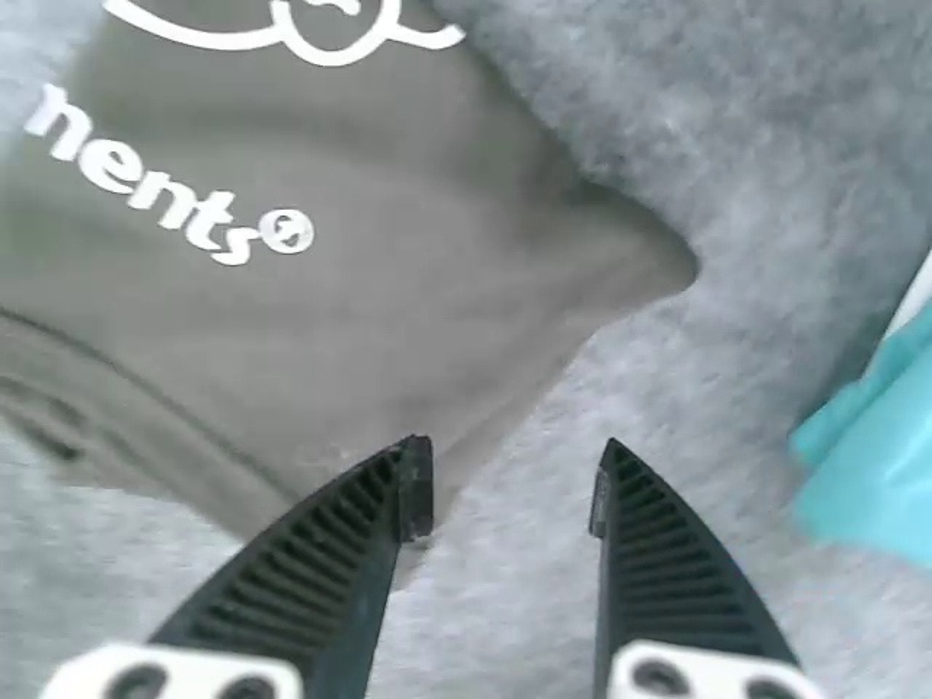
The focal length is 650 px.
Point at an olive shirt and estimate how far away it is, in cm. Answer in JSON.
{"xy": [293, 291], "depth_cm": 20.5}
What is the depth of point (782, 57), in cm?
17.5
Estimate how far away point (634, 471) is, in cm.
12.0
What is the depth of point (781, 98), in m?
0.178
